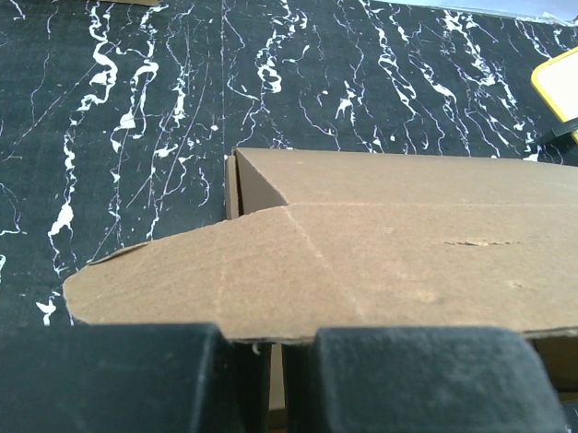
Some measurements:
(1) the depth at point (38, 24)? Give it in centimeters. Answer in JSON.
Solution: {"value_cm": 36.7}
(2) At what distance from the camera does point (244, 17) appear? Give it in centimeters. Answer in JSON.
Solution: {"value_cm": 44.1}
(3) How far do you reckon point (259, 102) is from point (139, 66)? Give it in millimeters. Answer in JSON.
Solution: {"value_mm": 128}
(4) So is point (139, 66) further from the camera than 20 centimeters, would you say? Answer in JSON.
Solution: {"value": true}
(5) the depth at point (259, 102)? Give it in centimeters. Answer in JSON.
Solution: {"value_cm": 37.7}
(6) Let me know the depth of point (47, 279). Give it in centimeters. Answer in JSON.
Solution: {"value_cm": 25.3}
